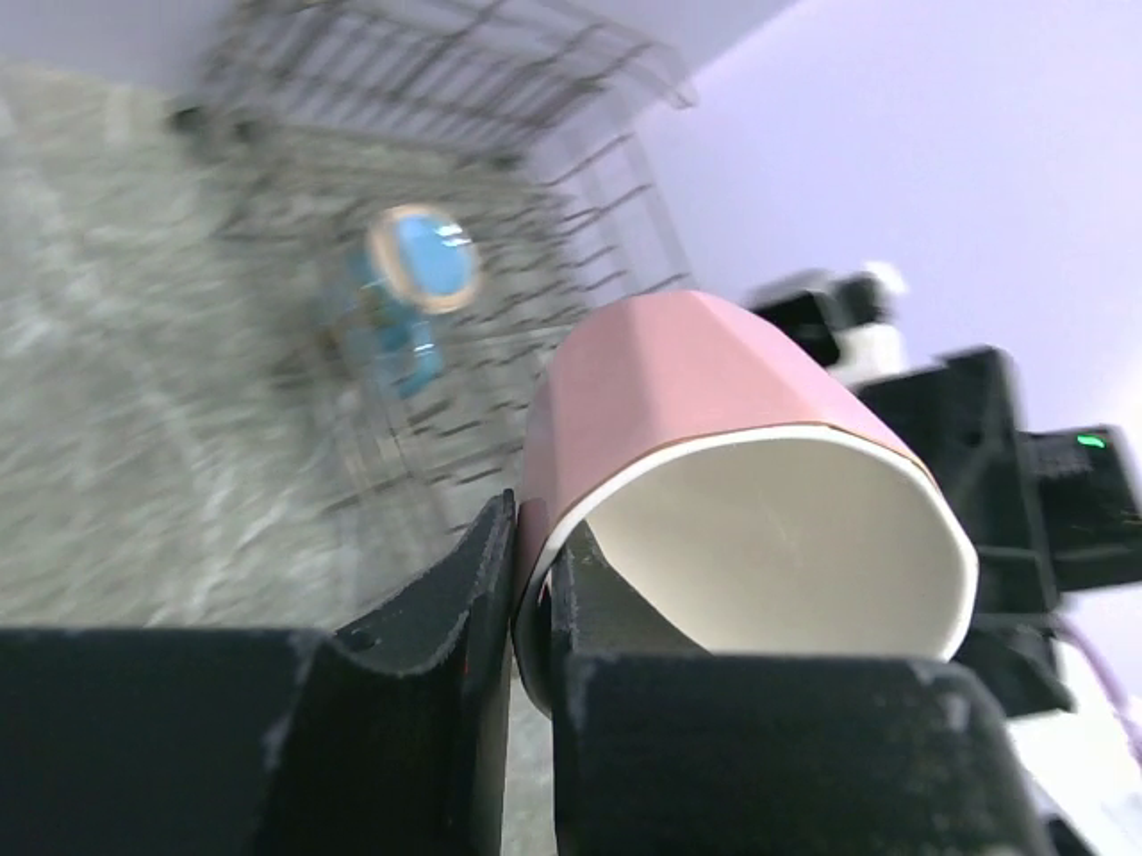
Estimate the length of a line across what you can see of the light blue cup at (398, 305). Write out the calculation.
Physical size ≈ 12.2 cm
Opposite edges: (370, 361), (447, 214)
Size in pixels = √((447 − 370)² + (361 − 214)²) = 166 px
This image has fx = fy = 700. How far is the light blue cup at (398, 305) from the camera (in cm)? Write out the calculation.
Depth = focal length × physical size / size in pixels = 700 × 12.2 / 166 = 51.4 cm
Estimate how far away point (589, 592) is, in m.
0.09
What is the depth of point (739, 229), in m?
0.81
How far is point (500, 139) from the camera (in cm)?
80.7
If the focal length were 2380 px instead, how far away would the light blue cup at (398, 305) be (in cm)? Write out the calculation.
Depth = focal length × physical size / size in pixels = 2380 × 12.2 / 166 = 174.9 cm
